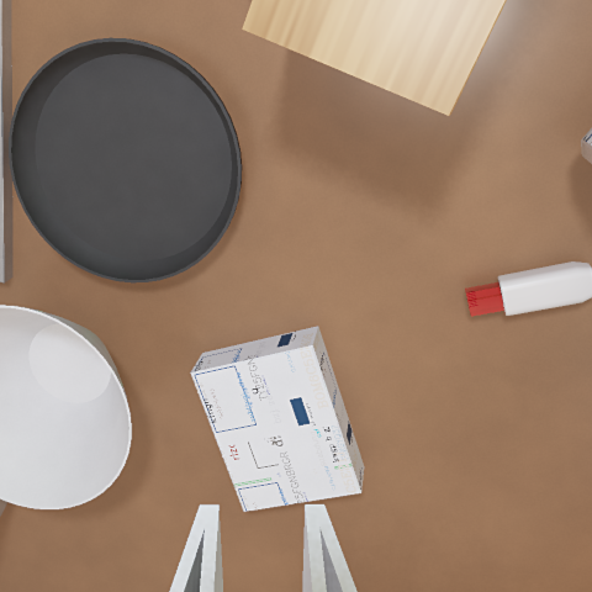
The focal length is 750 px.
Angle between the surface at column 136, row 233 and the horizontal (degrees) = 0
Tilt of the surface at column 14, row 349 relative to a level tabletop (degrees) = 59
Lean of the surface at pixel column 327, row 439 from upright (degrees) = 90
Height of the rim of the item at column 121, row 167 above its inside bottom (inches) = 0.5
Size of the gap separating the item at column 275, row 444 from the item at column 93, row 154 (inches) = 1.9
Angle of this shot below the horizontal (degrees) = 68
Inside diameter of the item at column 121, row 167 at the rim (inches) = 4.4
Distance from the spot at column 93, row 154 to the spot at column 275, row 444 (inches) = 6.6
